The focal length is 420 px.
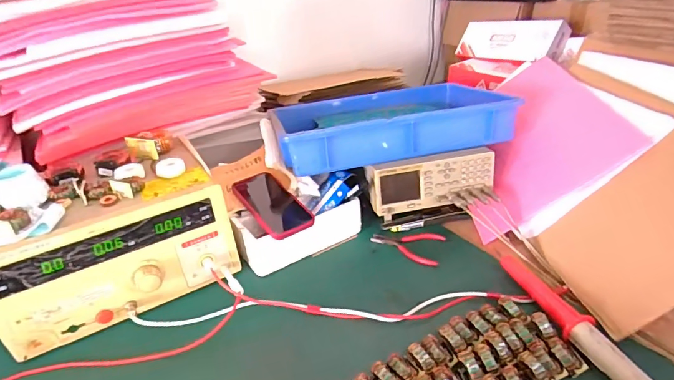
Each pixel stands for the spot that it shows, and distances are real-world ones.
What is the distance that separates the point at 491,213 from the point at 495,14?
809 mm

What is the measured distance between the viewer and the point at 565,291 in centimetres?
58.1

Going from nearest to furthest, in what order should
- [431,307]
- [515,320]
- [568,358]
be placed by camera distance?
[568,358], [515,320], [431,307]

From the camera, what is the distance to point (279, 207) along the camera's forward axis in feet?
2.477

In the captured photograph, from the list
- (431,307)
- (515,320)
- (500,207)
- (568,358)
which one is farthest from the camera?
(500,207)

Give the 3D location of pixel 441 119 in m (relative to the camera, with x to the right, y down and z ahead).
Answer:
(0.167, -0.112, 0.667)

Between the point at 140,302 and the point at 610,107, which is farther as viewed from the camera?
the point at 610,107

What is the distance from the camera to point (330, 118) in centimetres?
87.7

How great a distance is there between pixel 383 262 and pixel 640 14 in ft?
1.883

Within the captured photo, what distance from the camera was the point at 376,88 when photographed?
1116 mm

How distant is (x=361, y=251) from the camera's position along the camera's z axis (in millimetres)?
711

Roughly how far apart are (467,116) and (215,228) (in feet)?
1.425

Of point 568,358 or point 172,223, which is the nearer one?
point 568,358

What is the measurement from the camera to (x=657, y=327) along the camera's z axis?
51.4 cm

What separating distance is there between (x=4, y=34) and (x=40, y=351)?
1.518 feet

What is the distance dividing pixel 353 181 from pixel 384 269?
15.9 centimetres

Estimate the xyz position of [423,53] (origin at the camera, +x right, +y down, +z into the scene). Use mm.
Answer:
(293, -461, 1429)

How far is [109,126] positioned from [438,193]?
1.925 ft

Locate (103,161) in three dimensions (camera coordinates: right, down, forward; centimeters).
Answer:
(-35.8, -4.4, 63.8)

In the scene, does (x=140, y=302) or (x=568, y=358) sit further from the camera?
(x=140, y=302)

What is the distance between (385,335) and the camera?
0.555 m

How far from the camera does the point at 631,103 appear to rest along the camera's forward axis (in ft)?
2.143

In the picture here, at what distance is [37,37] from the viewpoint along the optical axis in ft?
2.064
